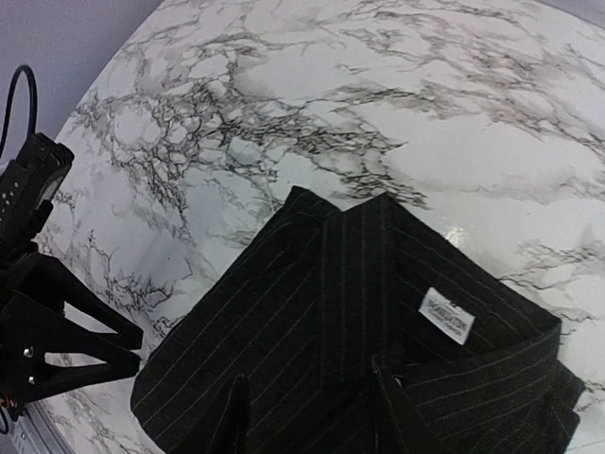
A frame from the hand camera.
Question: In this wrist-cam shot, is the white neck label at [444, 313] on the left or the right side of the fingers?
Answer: Right

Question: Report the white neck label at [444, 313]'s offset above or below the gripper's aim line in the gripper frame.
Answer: Down by 30 millimeters

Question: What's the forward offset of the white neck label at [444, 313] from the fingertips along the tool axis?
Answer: Around 65 millimeters

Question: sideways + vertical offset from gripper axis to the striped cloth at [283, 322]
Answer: Left by 7 millimeters / down by 40 millimeters

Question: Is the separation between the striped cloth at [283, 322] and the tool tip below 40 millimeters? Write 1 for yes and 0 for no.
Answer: 0

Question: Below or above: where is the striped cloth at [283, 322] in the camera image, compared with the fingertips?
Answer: Above

